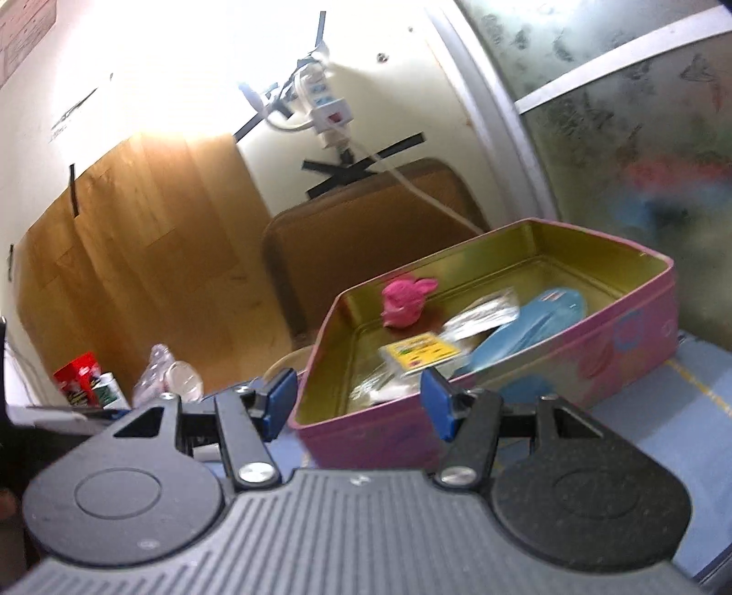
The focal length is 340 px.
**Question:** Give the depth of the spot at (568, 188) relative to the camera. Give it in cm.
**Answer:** around 44.3 cm

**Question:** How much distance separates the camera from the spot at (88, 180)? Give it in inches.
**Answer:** around 20.6 in

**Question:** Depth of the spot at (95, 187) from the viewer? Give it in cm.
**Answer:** around 52.7 cm

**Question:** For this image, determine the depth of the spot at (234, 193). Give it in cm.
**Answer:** around 55.3 cm

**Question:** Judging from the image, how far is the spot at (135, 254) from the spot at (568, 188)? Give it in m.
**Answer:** around 0.786 m

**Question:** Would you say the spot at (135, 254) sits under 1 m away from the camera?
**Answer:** yes

